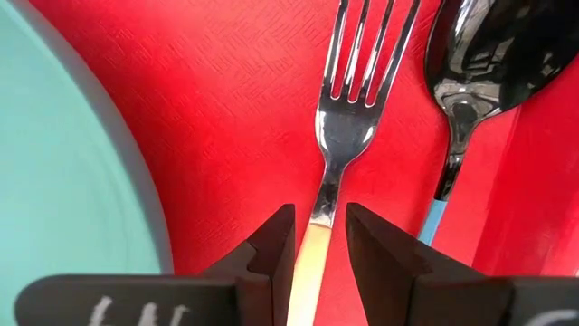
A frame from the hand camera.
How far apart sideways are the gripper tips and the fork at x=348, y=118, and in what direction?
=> Right: 10 mm.
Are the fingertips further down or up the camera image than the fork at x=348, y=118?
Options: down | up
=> down
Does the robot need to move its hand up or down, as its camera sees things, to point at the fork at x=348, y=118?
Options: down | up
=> up
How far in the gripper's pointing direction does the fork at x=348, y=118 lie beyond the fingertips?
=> 5 mm.
